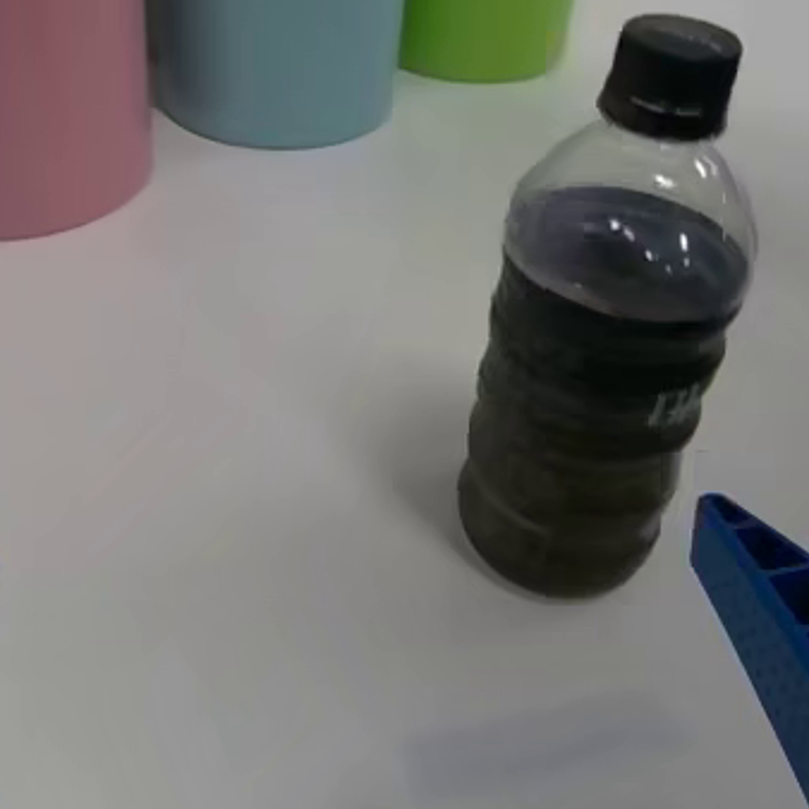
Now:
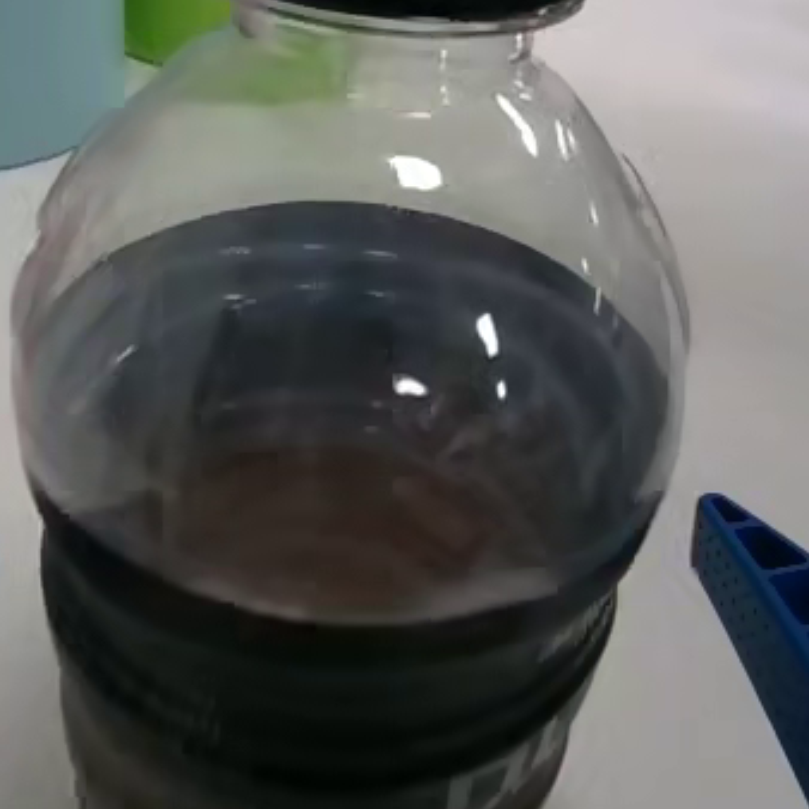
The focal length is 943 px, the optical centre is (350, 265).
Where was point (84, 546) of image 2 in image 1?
[533, 295]
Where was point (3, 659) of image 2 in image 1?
[383, 414]
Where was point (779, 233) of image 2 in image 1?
out of view
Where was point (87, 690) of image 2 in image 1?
[516, 355]
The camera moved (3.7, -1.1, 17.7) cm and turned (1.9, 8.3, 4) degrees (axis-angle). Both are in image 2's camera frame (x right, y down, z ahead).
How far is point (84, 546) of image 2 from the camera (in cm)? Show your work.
Same point in image 1: (533, 295)
Lens distortion: small
Without the rotation = (533, 295) rotated by (-1.9, -8.3, -4) degrees = (397, 318)
Shift in x = 397 − 84 = 313 px
Pixels from centre = 397 − 350 = 47 px
Depth = (focal length × move right − pixels from centre × move ahead) / shift = (943 × 3.7 − 47 × 17.7) / 313 = (3489.1 − 831.9) / 313 = 2657.2 / 313 = 8.5 cm
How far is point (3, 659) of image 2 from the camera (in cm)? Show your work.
Same point in image 1: (383, 414)
Lens distortion: small
Without the rotation = (383, 414) rotated by (-1.9, -8.3, -4) degrees = (257, 449)
Shift in x = 257 − 3 = 254 px
Pixels from centre = 257 − 350 = -93 px
Depth = (focal length × move right − pixels from centre × move ahead) / shift = (943 × 3.7 − (-93) × 17.7) / 254 = (3489.1 − (-1646.1)) / 254 = 5135.2 / 254 = 20.2 cm
